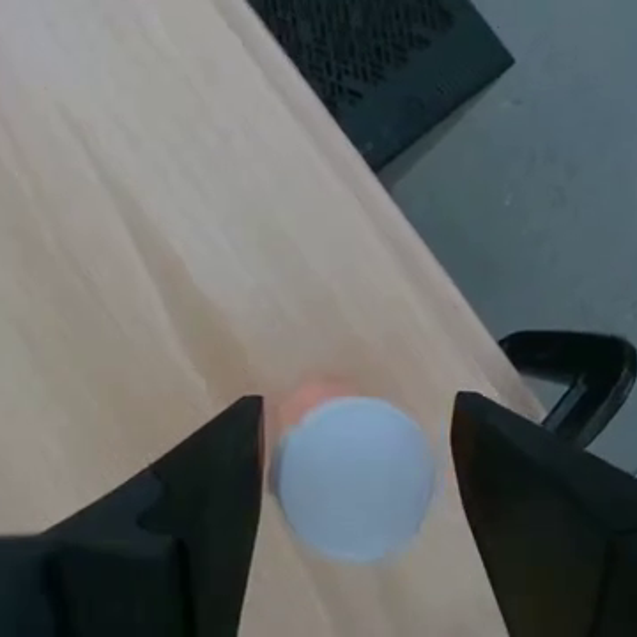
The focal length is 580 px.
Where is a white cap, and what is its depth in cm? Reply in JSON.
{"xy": [291, 487], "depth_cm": 9.2}
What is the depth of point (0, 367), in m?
0.147
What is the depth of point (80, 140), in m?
0.149
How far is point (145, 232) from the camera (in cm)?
15.0
